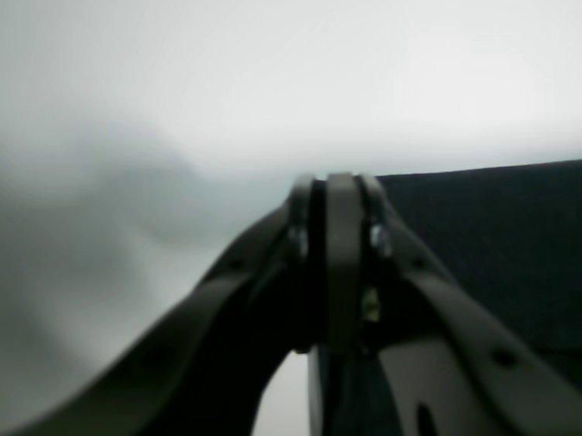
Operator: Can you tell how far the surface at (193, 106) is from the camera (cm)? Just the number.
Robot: 23.0
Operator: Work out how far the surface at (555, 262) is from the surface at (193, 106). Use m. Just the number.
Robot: 0.205
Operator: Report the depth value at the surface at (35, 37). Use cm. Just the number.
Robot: 25.0
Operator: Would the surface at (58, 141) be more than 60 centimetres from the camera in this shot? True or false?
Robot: false
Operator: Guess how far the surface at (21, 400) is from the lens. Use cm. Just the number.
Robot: 23.8
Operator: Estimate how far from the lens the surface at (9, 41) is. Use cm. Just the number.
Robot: 25.3
